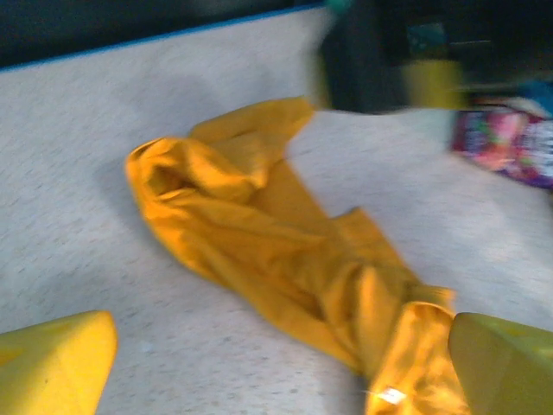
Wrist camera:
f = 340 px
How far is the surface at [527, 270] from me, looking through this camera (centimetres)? 37.6 centimetres
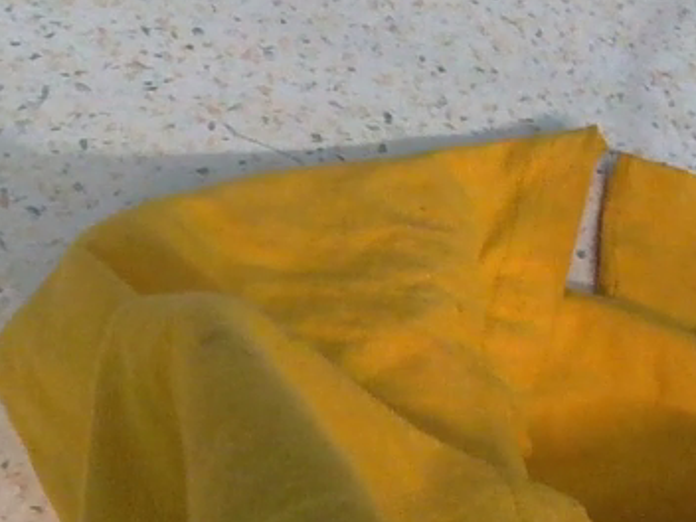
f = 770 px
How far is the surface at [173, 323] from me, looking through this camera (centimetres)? 11.8 centimetres
